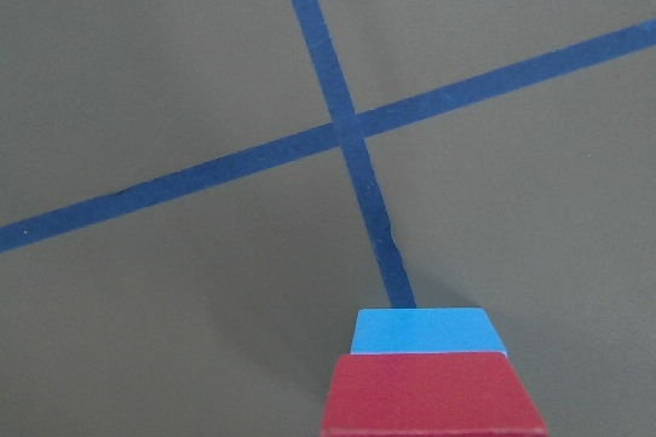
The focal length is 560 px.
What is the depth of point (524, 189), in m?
0.22
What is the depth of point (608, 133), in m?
0.22
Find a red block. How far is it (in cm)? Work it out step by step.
Pixel: (461, 400)
Edges: (327, 400), (531, 400)
Apparent span = 531 − 327 = 204 px
Physical span ≈ 4.9 cm
Depth = focal length × physical span / apparent span = 560 × 4.9 / 204 = 13.5 cm
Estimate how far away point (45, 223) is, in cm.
22.5
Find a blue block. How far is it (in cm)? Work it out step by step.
Pixel: (393, 331)
Edges: (355, 330), (496, 331)
Apparent span = √((496 − 355)² + (331 − 330)²) = 141 px
Physical span ≈ 4.9 cm
Depth = focal length × physical span / apparent span = 560 × 4.9 / 141 = 19.5 cm
